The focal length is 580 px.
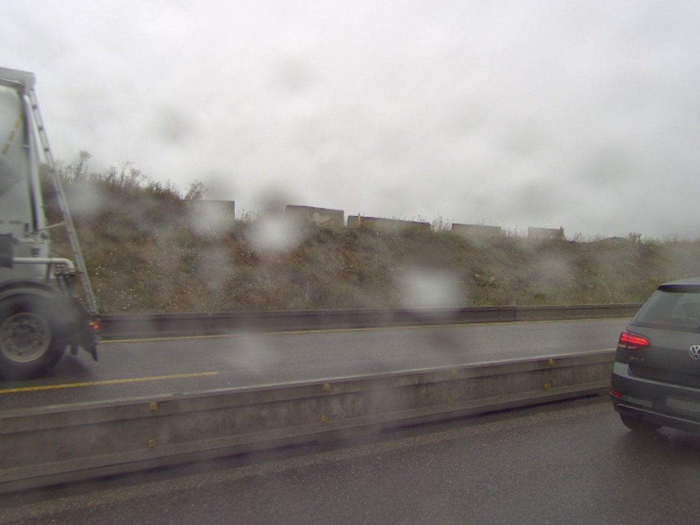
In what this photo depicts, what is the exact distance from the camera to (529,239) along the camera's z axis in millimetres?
31058

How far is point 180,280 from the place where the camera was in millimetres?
17252

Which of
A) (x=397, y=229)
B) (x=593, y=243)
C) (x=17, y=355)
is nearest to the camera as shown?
(x=17, y=355)

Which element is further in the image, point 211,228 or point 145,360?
point 211,228

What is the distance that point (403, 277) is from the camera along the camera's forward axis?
23.3m

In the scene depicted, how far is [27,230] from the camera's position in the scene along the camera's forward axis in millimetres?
7202

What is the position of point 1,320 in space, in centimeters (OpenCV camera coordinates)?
(-432, 70, 681)

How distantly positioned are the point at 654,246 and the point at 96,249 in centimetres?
4094

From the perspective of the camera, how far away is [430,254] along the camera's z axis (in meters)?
25.8

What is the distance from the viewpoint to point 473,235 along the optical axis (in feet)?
93.1

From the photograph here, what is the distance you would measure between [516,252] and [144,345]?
24.6m

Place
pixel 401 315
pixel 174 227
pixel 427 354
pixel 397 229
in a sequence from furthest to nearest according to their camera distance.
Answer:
pixel 397 229 > pixel 174 227 > pixel 401 315 > pixel 427 354

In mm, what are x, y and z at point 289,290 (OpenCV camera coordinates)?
(-2038, 900, 19181)

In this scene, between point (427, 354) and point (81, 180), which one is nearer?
point (81, 180)

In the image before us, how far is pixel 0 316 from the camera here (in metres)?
6.79

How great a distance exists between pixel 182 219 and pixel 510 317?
1105cm

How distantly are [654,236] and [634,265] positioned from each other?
6580 millimetres

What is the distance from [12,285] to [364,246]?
17.8 meters

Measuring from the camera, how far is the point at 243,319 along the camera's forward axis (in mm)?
12626

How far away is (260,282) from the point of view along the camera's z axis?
19.0 metres

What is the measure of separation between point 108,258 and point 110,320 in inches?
32.7

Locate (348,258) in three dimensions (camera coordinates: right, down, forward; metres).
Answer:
(-0.07, -0.15, 22.68)
